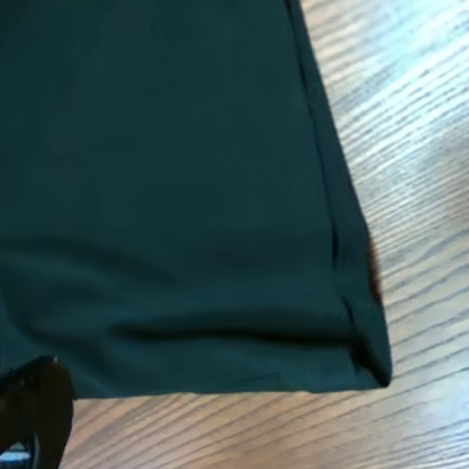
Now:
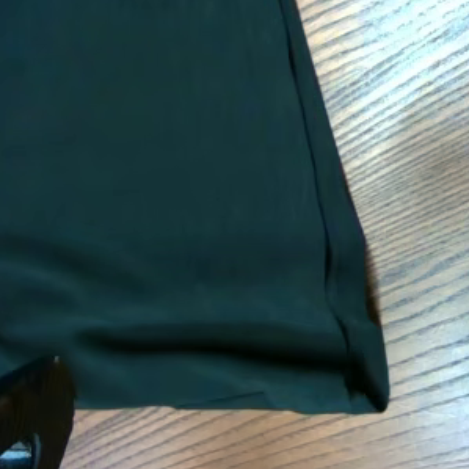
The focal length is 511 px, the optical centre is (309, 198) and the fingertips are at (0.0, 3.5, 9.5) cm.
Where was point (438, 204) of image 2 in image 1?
[430, 194]
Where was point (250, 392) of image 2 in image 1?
[265, 374]
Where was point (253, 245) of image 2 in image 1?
[267, 235]
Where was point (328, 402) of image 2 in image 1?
[336, 377]
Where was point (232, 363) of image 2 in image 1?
[248, 345]
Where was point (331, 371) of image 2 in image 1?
[338, 348]
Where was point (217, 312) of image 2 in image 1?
[234, 299]
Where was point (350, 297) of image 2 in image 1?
[355, 278]
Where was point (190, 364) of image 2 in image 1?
[210, 349]
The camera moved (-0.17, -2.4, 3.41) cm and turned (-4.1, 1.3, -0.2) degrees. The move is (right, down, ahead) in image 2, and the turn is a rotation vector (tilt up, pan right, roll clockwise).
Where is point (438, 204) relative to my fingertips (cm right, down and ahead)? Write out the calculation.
Match in image 1: (430, 194)
Lens distortion: small
Corrected for the turn = (430, 194) rotated by (4.1, -1.3, 0.2) degrees = (418, 158)
Parallax in y = 158 - 204 = -46 px
Pixels from centre = 158 - 198 = -40 px
Depth = (focal length * move down - pixels from centre * move ahead) / parallax = (511 * (-2.4) - (-40) * 3.41) / (-46) = (-1226.4 - (-136.4)) / (-46) = -1090 / (-46) = 23.7 cm
Right of the camera = (x - centre x) * depth / focal length = (438 - 309) * 23.7 / 511 = 6.0 cm
Down from the camera = (y - centre y) * depth / focal length = (204 - 198) * 23.7 / 511 = 0.3 cm
Offset = (right, down, depth) - fingertips = (6.0, 0.3, 23.7) - (0.0, 3.5, 9.5) = (6.0, -3.2, 14.2) cm
If I closed now, would that point be between the fingertips? no
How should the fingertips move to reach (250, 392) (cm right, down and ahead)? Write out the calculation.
Match in image 1: (265, 374)
Lens distortion: small
Corrected for the turn = (265, 374) rotated by (4.1, -1.3, 0.2) degrees = (254, 334)
Parallax in y = 334 - 392 = -58 px
Pixels from centre = 334 - 198 = 136 px
Depth = (focal length * move down - pixels from centre * move ahead) / parallax = (511 * (-2.4) - 136 * 3.41) / (-58) = (-1226.4 - 463.76) / (-58) = -1690.16 / (-58) = 29.1 cm
Right of the camera = (x - centre x) * depth / focal length = (250 - 309) * 29.1 / 511 = -3.4 cm
Down from the camera = (y - centre y) * depth / focal length = (392 - 198) * 29.1 / 511 = 11.0 cm
Offset = (right, down, depth) - fingertips = (-3.4, 11.0, 29.1) - (0.0, 3.5, 9.5) = (-3.4, 7.5, 19.6) cm
If I closed now, would that point be between the fingertips? no
